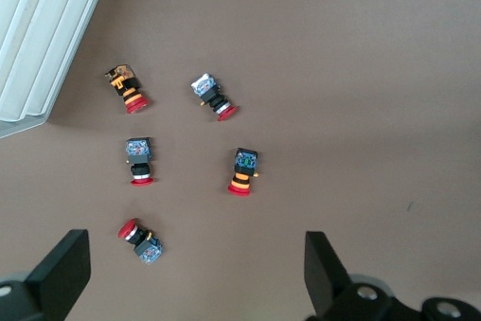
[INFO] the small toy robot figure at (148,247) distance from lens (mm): 636
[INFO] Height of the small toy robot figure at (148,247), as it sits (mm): 23
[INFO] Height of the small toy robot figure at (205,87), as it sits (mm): 25
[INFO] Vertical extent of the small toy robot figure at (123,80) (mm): 29
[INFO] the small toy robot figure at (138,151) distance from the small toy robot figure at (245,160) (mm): 178
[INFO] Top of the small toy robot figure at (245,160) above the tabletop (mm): 27
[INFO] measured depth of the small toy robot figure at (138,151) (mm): 609
